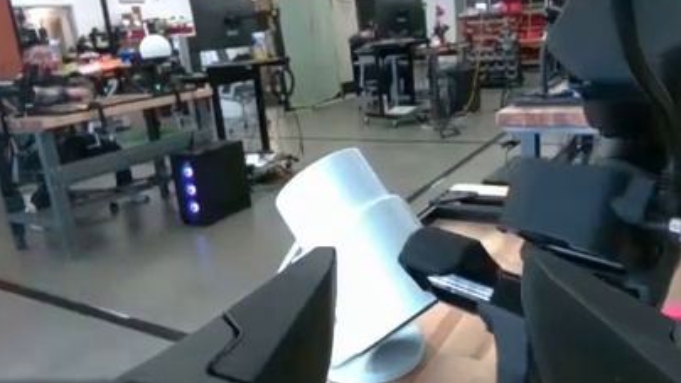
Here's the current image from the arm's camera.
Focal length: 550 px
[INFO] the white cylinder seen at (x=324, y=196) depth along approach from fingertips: 31.9cm
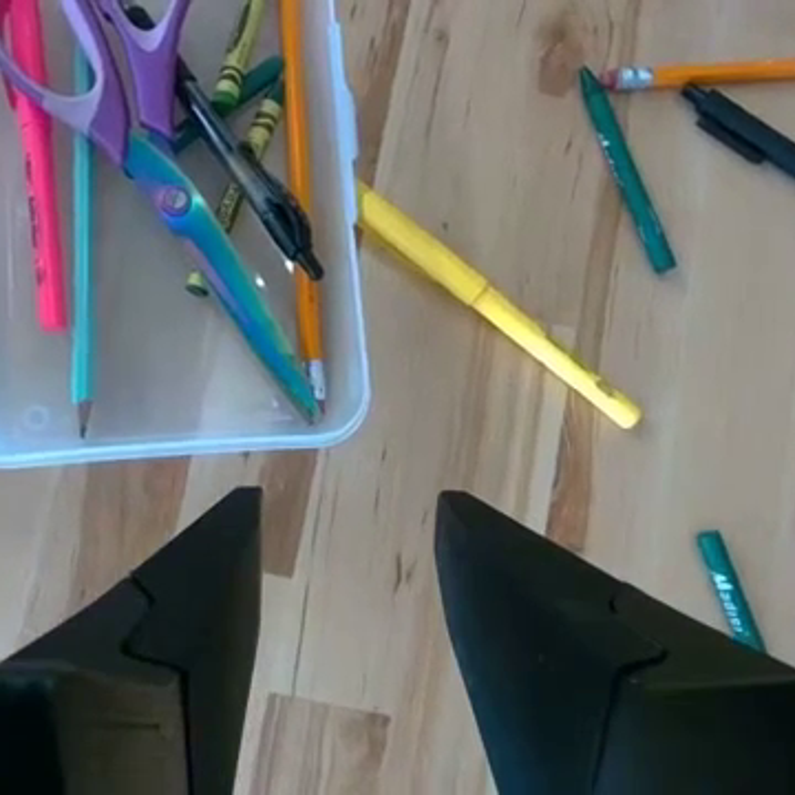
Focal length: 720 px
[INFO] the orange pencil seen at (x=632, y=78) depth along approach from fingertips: 21.4cm
